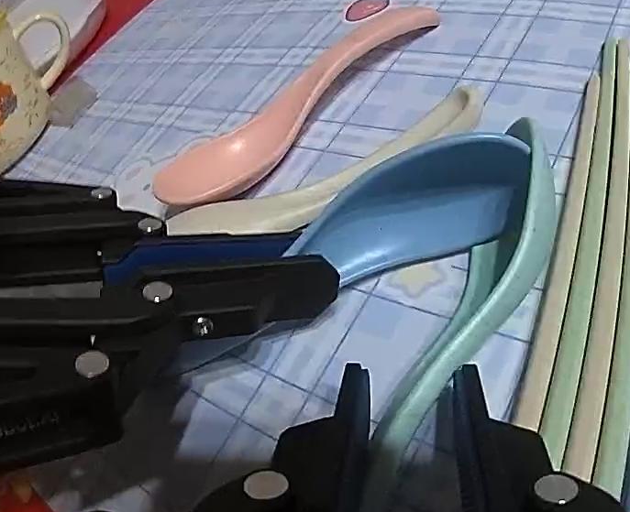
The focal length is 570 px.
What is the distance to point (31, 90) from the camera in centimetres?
32.5

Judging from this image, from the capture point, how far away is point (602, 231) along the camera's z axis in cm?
14.2

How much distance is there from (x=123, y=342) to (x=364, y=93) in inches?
6.06

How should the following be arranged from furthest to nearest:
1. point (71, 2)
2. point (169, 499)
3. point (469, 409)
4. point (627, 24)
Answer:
point (71, 2) → point (627, 24) → point (169, 499) → point (469, 409)

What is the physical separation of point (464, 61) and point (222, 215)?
0.378 feet

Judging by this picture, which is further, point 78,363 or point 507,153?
point 507,153

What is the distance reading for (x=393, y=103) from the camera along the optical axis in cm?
21.5

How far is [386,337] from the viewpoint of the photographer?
15.3cm

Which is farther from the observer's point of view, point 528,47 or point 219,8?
point 219,8

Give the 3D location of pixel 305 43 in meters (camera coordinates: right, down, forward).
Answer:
(-0.007, -0.108, 0.274)

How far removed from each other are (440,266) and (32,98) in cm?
29.6

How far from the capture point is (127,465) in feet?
0.527

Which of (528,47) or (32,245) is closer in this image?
(32,245)

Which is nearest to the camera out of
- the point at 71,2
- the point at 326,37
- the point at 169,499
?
the point at 169,499

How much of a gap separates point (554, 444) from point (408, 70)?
0.543ft

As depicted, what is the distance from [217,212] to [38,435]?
0.110 metres

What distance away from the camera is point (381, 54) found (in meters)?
0.242

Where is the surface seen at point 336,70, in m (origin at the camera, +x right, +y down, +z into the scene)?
(0.007, -0.074, 0.216)

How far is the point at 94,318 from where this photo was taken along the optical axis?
112mm

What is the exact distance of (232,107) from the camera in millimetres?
261

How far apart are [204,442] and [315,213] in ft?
0.274

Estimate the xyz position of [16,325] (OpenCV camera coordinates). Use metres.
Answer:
(-0.063, 0.015, 0.106)

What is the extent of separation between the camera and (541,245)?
141 millimetres
